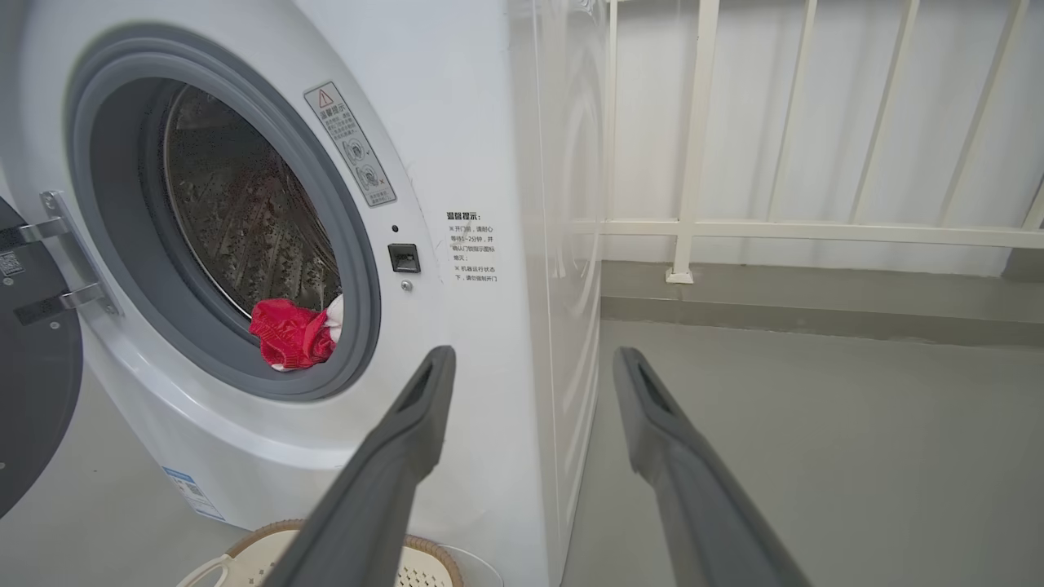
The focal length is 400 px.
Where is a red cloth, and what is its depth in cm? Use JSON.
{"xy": [288, 327], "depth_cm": 45.6}
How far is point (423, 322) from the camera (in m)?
0.311
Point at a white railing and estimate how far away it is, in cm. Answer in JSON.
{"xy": [777, 231], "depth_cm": 95.7}
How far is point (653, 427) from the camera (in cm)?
7.3
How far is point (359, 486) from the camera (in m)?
0.064
